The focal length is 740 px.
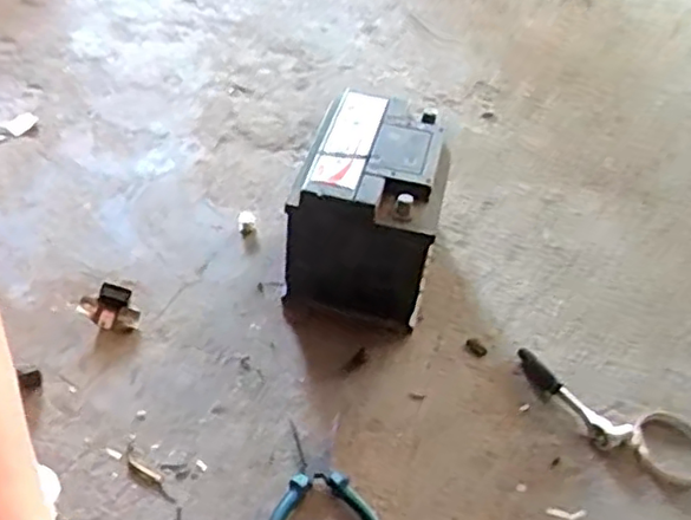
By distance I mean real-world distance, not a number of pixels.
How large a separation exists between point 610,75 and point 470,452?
33.58 inches

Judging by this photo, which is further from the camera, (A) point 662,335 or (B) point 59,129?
(B) point 59,129

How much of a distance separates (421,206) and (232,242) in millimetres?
296

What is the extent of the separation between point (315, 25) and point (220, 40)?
202 mm

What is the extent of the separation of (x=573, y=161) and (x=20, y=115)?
0.907 metres

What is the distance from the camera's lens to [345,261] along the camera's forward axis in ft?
2.897

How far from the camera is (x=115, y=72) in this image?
1.292 m

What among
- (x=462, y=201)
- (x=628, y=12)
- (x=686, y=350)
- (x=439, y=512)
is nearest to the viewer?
(x=439, y=512)

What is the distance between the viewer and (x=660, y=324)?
3.118 ft

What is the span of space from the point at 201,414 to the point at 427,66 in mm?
801

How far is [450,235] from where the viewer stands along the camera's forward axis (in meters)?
1.053

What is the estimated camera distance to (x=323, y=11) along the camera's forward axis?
1536mm

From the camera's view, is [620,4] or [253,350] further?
[620,4]

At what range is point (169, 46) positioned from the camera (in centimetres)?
139.3

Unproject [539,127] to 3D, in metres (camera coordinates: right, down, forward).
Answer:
(0.322, -0.221, 1.269)

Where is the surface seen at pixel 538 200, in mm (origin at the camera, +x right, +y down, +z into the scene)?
(280, -87, 1107)

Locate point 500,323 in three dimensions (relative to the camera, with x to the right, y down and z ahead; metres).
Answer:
(0.192, 0.079, 0.941)

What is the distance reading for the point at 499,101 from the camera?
4.231 ft

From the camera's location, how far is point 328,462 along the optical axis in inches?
30.01

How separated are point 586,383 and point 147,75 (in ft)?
2.958

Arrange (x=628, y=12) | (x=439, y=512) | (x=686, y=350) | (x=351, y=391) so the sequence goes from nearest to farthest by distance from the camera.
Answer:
1. (x=439, y=512)
2. (x=351, y=391)
3. (x=686, y=350)
4. (x=628, y=12)

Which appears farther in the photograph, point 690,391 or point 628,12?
point 628,12

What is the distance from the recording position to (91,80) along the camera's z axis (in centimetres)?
127.7
